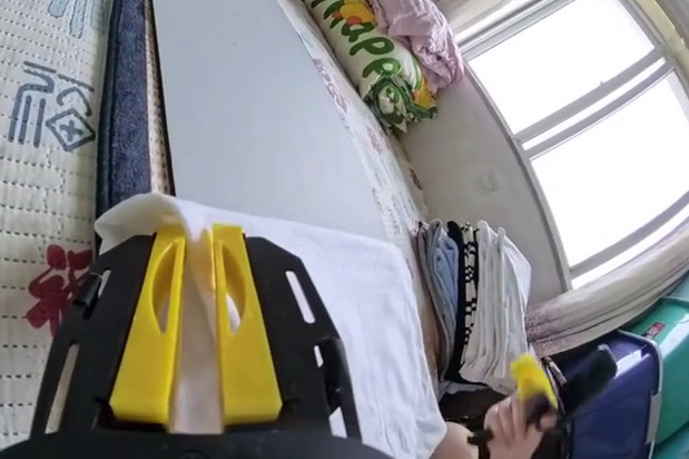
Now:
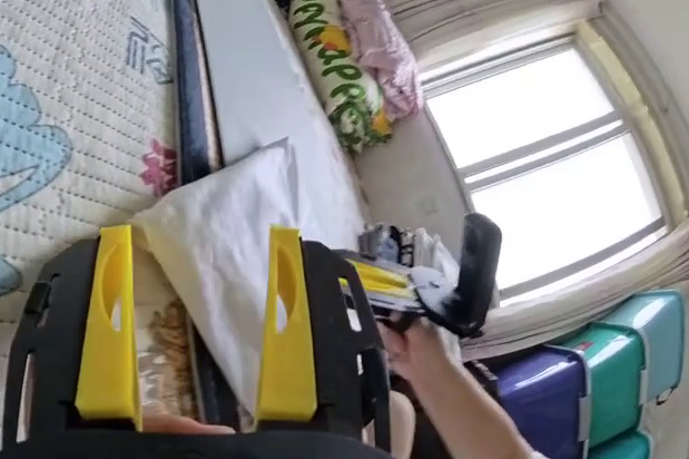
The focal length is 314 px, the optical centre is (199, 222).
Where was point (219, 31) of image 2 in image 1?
[187, 36]
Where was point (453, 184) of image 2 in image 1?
[510, 153]
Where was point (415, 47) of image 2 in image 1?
[445, 6]
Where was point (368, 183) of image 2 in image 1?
[419, 165]
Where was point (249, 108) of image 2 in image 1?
[236, 133]
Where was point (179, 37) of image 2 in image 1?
[113, 63]
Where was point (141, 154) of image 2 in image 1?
[29, 279]
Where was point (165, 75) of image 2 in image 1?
[80, 131]
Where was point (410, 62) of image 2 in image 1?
[443, 24]
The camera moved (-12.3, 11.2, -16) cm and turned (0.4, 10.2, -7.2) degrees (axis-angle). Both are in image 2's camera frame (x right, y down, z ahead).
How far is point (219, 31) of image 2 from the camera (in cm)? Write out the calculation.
Same point in image 1: (187, 36)
Lens distortion: too large to triangulate
Depth by eye ≈ 68.6 cm
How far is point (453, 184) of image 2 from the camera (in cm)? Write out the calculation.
Same point in image 1: (510, 153)
Lens distortion: too large to triangulate
Depth by eye ≈ 223.6 cm
